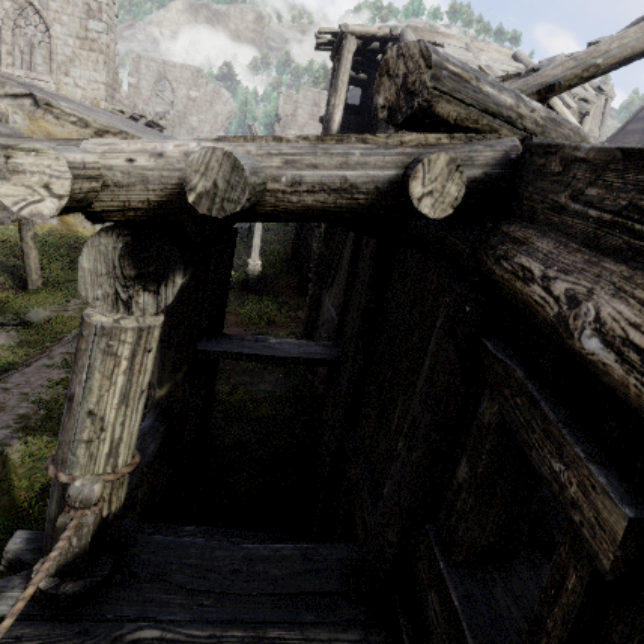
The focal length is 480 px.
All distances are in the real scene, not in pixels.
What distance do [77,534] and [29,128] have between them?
1036 inches

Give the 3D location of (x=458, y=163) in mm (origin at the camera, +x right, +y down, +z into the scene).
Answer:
(708, -814, 2411)

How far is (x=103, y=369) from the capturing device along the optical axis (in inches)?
114

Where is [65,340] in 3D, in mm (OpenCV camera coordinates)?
(-6296, 474, 12855)

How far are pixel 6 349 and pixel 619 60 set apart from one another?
13377 mm

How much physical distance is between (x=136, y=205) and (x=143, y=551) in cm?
241

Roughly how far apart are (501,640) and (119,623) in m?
2.24

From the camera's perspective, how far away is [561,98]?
14921 mm

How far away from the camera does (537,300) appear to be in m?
1.96

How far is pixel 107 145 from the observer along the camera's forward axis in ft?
8.76

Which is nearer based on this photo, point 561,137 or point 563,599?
point 563,599

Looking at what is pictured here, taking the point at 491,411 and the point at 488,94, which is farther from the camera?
the point at 488,94

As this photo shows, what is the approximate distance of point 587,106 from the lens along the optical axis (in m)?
17.2

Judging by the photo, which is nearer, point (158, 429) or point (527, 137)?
point (527, 137)

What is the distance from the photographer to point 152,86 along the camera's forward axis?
45871 millimetres

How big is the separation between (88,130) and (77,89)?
2453 centimetres

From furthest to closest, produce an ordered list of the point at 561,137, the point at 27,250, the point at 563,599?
the point at 27,250
the point at 561,137
the point at 563,599

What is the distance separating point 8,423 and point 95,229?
1919 centimetres

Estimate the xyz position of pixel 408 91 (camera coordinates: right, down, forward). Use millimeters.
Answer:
(491, -1276, 2637)

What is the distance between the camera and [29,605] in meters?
3.09

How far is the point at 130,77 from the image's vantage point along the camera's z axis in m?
45.6

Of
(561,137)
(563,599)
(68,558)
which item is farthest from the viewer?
(561,137)

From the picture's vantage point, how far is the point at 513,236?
2.40 m
